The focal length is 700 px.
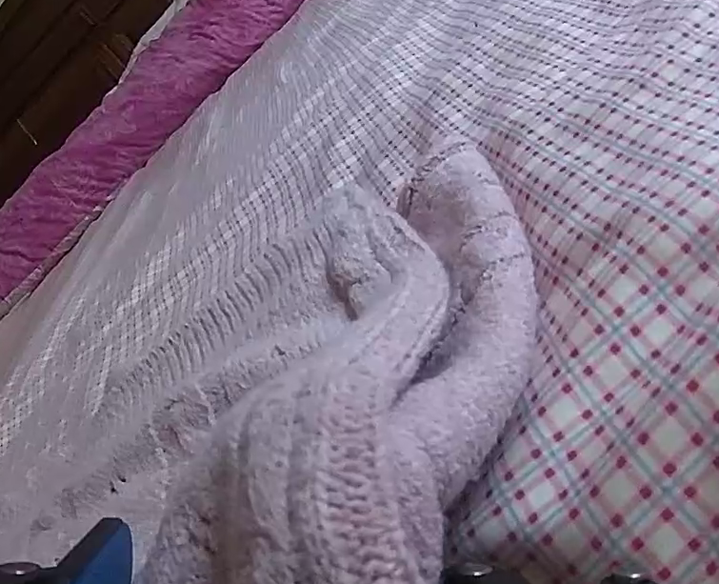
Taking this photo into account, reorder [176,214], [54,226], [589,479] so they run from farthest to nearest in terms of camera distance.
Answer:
[54,226] > [176,214] > [589,479]

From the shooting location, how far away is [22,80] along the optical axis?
6.343 ft

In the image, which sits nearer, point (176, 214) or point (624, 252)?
point (624, 252)

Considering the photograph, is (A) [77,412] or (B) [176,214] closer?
(A) [77,412]

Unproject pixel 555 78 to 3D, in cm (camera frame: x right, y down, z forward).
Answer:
(7.8, -8.4, 26.4)

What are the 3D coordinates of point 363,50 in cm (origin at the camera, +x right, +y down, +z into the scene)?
(0.8, -21.3, 60.6)

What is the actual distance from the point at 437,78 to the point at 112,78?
184.6 cm

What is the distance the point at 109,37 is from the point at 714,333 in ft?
6.94

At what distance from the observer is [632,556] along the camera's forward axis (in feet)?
0.35

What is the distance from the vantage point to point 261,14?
1.47 meters

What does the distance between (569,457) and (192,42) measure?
1.56m

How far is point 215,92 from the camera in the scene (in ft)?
4.82

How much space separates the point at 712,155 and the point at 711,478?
0.09 meters

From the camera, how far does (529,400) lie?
0.481ft

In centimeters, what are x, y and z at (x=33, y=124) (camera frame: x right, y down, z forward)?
(-97.1, -53.5, 197.6)

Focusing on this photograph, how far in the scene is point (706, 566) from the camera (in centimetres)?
9.2

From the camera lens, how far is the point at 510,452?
5.44 inches

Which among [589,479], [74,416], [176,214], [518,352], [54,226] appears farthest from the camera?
[54,226]

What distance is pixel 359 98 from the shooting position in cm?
42.9

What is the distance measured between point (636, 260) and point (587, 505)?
0.06 meters

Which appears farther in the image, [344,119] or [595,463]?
[344,119]

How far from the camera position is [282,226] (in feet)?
1.29

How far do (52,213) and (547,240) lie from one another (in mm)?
1511
